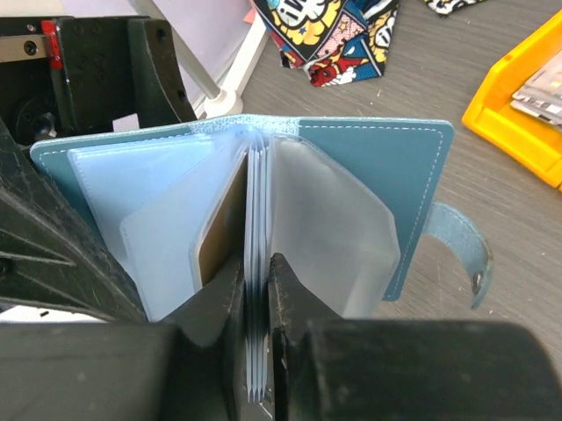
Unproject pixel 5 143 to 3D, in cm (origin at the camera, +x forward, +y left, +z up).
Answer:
(12.6, 9.5, 2.3)

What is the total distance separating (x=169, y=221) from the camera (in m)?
0.153

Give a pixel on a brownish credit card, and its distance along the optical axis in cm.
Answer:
[220,226], 12.2 cm

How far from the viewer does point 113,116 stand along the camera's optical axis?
0.195m

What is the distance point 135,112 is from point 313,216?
122 millimetres

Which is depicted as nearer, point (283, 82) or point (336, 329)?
point (336, 329)

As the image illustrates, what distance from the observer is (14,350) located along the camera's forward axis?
0.031 metres

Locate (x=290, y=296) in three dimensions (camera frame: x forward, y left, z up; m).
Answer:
(0.097, -0.002, -0.022)

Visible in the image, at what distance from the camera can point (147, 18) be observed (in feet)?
0.616

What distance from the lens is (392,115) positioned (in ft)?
1.681

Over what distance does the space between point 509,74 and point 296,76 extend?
0.289 m

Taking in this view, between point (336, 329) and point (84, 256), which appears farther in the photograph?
point (84, 256)

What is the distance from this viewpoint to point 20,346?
0.103 feet

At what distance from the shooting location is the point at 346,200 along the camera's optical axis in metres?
0.156

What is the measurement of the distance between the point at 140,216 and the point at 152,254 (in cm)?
1.7

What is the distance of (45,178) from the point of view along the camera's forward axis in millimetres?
135

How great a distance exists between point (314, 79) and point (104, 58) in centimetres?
42.3
